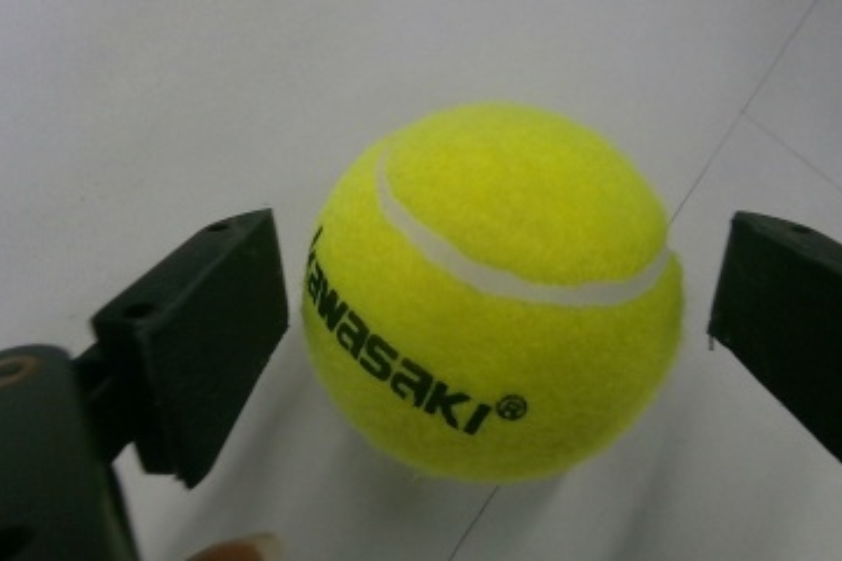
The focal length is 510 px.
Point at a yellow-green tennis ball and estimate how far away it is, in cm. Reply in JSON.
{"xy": [494, 281], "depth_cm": 6.3}
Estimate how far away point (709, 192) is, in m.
0.148
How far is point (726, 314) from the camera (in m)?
0.093
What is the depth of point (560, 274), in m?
0.064
